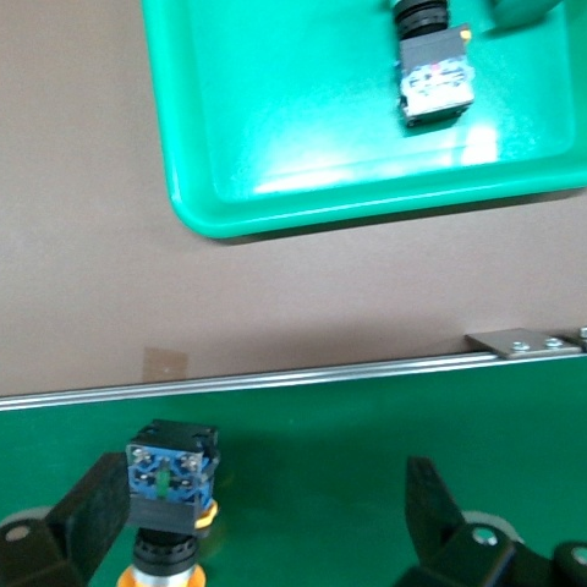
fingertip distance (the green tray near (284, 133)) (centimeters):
19.7
